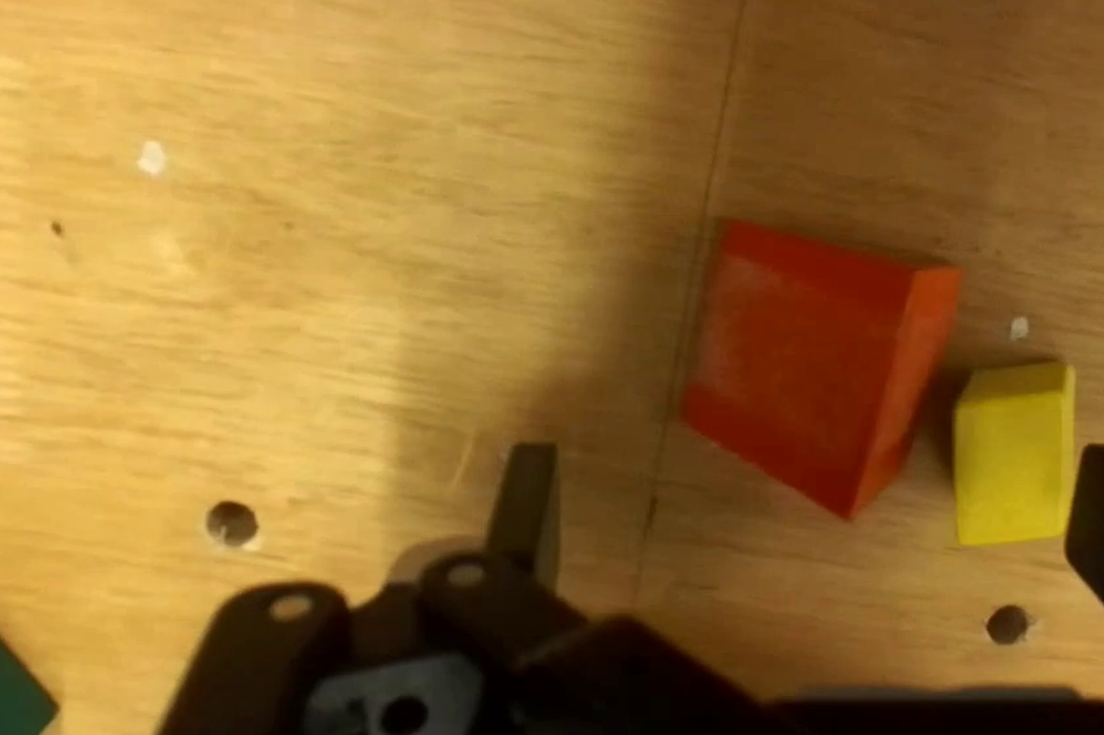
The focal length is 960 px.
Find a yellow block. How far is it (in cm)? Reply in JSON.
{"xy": [1012, 461], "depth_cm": 17.1}
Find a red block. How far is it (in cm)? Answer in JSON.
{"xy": [811, 361], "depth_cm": 15.6}
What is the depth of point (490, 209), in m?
0.172
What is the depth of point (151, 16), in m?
0.160
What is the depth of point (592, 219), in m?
0.174
